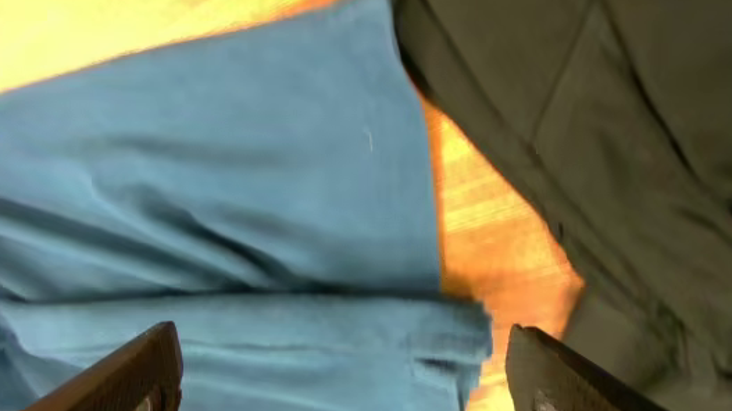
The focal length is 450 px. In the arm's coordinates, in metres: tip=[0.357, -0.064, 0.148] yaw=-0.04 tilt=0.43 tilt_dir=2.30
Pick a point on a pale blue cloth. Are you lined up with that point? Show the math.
Pale blue cloth: pixel (186, 186)
Where the gripper would land: (442, 210)
Gap right in the picture ≈ -0.162 m
Gap up in the picture ≈ 0.006 m
Picture right, in the arm's axes = (cos(yaw), sin(yaw)) = (cos(-0.04), sin(-0.04)) = (0.999, -0.040)
Picture up, in the arm's axes = (-sin(yaw), cos(yaw)) = (0.040, 0.999)
Move = gap right · picture right + gap up · picture up = -0.162 · (0.999, -0.040) + 0.006 · (0.040, 0.999) = (-0.162, 0.012) m
Goal = tip + move = (0.357, -0.064) + (-0.162, 0.012) = (0.195, -0.052) m
Length of the move = √((-0.162)² + 0.012²) = 0.162 m
Lined up (within 0.02 m)? 0.162 ≥ 0.02, so no
